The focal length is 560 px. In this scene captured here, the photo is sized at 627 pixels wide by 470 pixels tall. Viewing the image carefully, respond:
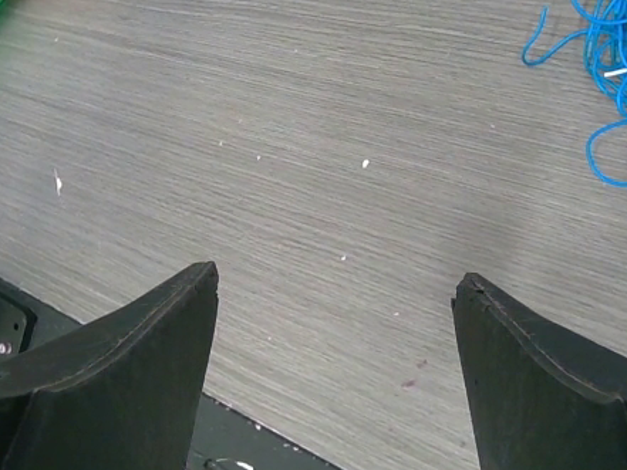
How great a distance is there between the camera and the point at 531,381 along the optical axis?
0.089 metres

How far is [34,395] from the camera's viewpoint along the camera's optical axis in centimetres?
6.8

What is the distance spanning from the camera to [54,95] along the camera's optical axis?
486mm

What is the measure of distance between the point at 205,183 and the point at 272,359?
0.445 ft

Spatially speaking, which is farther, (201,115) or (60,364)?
(201,115)

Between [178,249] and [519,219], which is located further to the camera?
[178,249]

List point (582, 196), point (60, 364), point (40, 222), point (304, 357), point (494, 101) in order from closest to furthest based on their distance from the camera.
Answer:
point (60, 364), point (582, 196), point (494, 101), point (304, 357), point (40, 222)

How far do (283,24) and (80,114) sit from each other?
0.653ft

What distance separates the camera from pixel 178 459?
12.3 centimetres

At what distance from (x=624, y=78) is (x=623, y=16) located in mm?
35

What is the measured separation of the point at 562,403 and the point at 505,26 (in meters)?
0.293

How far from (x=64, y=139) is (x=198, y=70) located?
0.145 metres

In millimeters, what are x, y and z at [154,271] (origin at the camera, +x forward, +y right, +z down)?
(430, -120, 28)

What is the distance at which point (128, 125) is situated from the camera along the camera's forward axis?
44.6cm

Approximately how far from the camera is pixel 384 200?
13.75 inches

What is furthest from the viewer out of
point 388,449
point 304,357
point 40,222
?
point 40,222

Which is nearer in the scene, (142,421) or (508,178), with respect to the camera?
(142,421)

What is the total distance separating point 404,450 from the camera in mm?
340

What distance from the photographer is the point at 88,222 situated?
0.463 meters

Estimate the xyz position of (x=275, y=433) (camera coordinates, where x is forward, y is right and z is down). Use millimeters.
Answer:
(381, -25, 134)

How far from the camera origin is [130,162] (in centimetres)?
44.5

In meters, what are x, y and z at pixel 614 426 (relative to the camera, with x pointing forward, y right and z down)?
(0.062, 0.034, 0.022)

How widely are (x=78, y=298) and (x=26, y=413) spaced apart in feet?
1.418
